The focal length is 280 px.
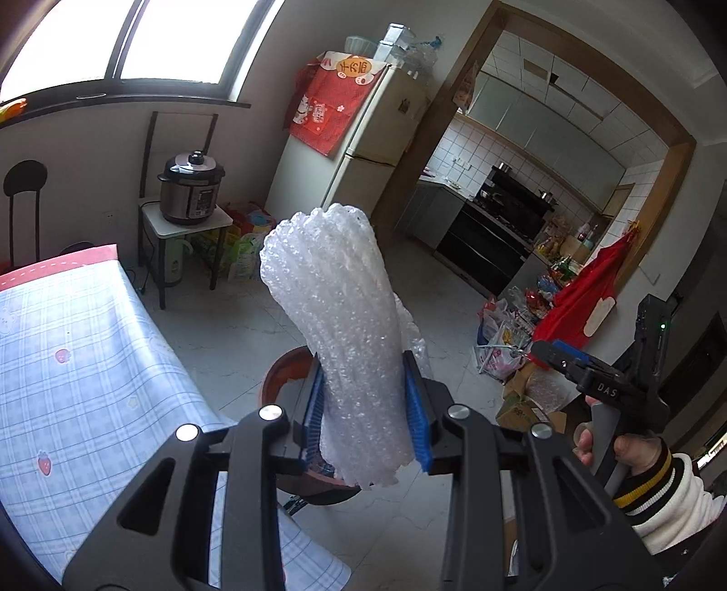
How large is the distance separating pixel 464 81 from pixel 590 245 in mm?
1963

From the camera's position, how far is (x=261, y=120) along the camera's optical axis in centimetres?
129.5

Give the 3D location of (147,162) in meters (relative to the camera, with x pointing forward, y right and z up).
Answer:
(0.917, -1.022, 0.610)

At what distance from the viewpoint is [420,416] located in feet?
0.258

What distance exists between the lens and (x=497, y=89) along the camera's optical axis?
236.1cm

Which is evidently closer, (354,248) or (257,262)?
(354,248)

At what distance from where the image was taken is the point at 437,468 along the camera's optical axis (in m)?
0.065

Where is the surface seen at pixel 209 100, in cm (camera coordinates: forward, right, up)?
(96.2, -74.6, 92.6)

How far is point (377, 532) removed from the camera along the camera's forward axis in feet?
2.570

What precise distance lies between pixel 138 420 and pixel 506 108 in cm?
367.9

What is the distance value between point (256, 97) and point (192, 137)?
0.411 metres

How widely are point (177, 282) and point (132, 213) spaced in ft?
1.510

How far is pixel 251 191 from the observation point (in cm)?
163.2

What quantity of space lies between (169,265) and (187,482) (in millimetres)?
1459

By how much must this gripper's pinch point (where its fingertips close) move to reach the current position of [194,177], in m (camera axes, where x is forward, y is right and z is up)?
(0.743, -0.654, 0.476)

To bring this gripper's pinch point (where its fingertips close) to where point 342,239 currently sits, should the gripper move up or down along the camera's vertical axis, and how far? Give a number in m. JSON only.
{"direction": "up", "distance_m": 0.056}

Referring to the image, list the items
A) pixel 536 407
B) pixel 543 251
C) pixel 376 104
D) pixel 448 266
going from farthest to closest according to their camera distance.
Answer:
pixel 448 266
pixel 543 251
pixel 536 407
pixel 376 104

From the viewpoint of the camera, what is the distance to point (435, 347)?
189.6cm

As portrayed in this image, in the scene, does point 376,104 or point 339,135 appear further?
point 339,135

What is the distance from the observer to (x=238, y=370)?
1.115m

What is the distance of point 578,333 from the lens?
1344 millimetres

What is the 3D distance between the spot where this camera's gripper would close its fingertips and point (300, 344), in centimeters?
133.2

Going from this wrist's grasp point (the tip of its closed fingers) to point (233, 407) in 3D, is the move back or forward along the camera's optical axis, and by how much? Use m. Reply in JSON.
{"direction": "forward", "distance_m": 0.844}

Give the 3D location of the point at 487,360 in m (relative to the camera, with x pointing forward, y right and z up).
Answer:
(1.886, 0.909, -0.504)

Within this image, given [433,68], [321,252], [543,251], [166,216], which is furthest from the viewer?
[543,251]

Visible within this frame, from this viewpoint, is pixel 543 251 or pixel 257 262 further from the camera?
pixel 543 251

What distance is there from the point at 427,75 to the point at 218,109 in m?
1.141
